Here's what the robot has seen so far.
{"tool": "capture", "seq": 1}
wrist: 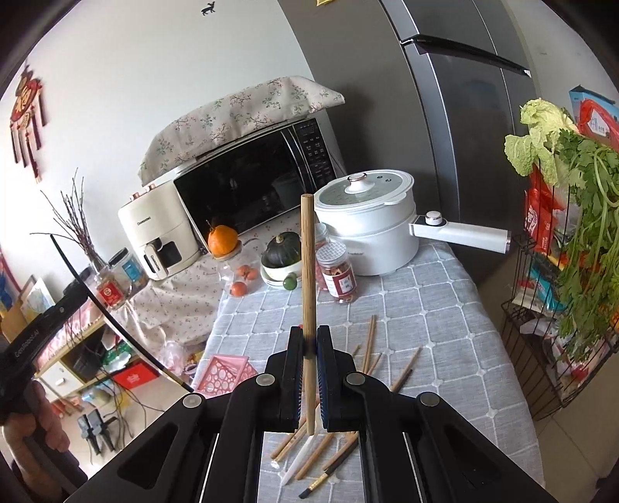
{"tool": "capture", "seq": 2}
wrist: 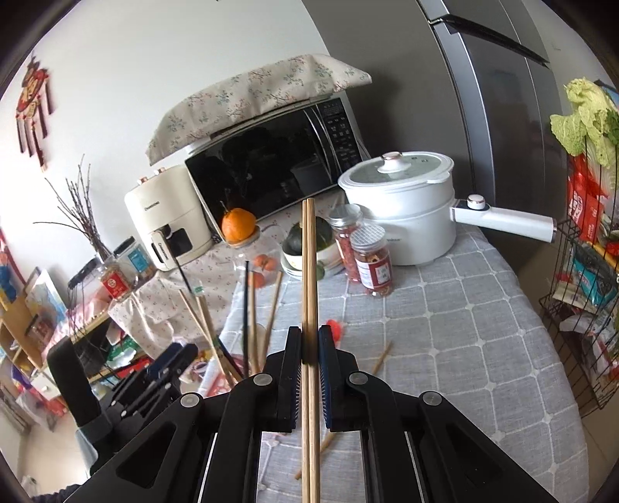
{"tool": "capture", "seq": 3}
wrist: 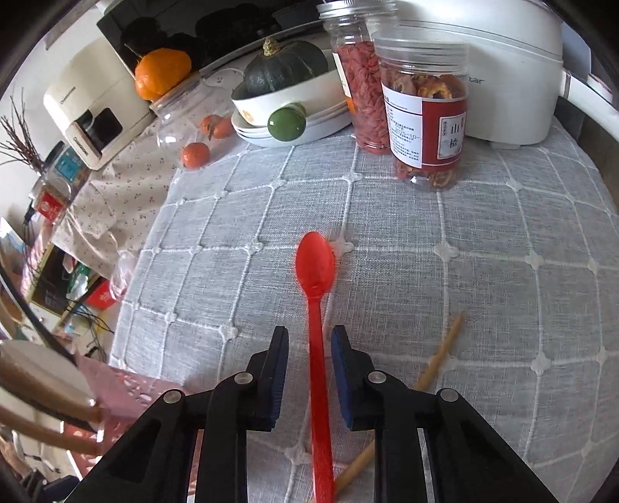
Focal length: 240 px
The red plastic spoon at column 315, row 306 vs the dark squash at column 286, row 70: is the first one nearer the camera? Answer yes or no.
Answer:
Yes.
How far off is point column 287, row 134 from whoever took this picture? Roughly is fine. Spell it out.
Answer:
Sixteen centimetres.
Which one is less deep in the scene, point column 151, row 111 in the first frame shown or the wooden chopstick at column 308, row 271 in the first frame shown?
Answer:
The wooden chopstick at column 308, row 271 in the first frame shown.
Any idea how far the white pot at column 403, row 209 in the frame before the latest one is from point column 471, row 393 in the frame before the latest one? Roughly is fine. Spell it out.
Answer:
Twenty-nine centimetres.
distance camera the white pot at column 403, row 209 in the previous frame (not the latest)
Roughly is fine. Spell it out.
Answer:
Thirty-six centimetres.
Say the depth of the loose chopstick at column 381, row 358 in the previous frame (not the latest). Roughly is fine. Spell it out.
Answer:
Thirty-one centimetres.
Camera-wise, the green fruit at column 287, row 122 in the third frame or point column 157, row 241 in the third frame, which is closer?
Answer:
The green fruit at column 287, row 122 in the third frame.
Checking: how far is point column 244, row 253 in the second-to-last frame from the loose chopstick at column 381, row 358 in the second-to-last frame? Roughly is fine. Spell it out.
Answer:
Thirty-seven centimetres.
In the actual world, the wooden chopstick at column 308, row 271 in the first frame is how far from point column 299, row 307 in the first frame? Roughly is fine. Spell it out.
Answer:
Forty-one centimetres.
